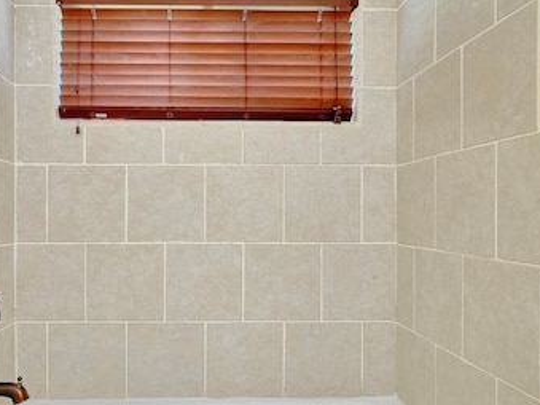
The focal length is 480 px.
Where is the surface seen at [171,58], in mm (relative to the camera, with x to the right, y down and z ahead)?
(-361, -513, 1708)

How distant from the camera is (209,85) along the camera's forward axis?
5.64 ft

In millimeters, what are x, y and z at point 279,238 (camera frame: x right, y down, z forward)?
(24, 130, 1718)

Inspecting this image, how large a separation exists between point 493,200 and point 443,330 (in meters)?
0.43

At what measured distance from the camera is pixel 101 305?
161cm

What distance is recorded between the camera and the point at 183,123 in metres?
1.68

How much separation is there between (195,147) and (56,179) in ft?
1.64

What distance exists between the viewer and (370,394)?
1740 mm

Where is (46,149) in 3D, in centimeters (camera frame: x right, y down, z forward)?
(-79, -19, 161)

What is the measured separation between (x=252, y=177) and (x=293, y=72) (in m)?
0.41

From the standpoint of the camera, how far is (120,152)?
64.5 inches

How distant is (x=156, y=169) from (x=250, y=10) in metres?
0.66

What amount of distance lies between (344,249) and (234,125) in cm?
59

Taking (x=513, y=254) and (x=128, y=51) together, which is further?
(x=128, y=51)

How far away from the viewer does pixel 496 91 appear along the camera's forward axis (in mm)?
1209

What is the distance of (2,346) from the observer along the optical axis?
1.45m

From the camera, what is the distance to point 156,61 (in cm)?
170

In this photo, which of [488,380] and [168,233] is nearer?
[488,380]

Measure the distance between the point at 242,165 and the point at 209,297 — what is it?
483mm

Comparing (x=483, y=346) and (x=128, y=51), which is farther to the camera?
(x=128, y=51)

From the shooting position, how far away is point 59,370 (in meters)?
1.58
